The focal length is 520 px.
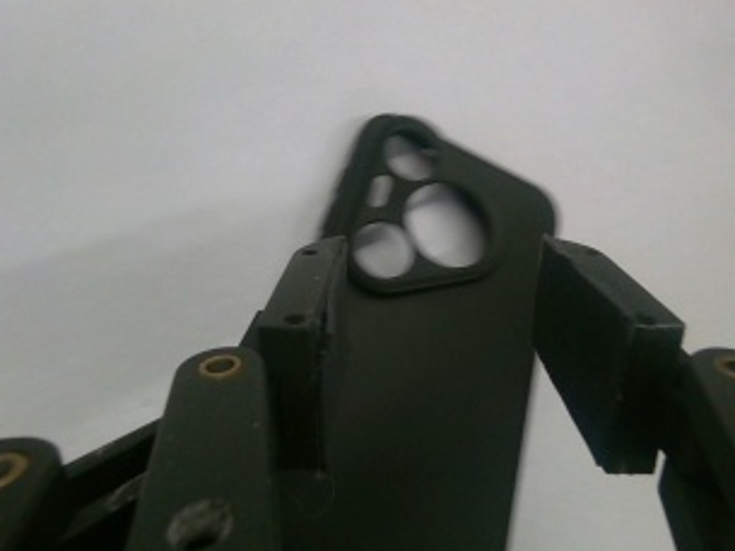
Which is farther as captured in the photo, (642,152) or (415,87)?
(642,152)

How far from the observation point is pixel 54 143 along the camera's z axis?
14.3 centimetres

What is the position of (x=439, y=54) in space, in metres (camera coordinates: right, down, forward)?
(0.028, -0.087, 0.203)

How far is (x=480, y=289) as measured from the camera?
6.46 inches

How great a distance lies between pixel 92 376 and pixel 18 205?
0.048 metres

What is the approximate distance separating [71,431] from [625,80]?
25.6 centimetres

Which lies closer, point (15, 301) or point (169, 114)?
point (15, 301)

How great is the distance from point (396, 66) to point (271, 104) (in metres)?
0.053

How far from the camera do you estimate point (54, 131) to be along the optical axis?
0.474 ft

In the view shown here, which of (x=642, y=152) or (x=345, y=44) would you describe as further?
(x=642, y=152)

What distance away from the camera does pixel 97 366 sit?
13.1 centimetres

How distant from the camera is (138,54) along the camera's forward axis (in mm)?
160

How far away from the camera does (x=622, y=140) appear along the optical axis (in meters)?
0.225

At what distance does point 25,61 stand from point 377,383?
132 millimetres

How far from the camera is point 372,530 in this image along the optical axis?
138 mm

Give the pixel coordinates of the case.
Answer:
(434,383)

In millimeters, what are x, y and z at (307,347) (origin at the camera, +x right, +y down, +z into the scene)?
(-9, 10, 76)

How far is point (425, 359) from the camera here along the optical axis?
0.499ft
